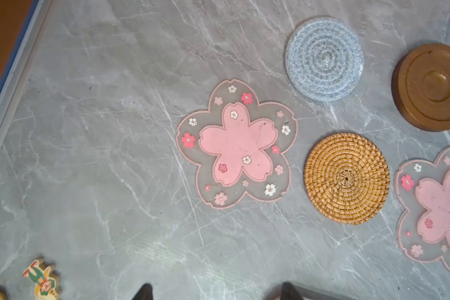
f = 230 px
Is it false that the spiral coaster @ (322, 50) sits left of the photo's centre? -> Yes
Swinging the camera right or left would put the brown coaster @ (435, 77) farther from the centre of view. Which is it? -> Left
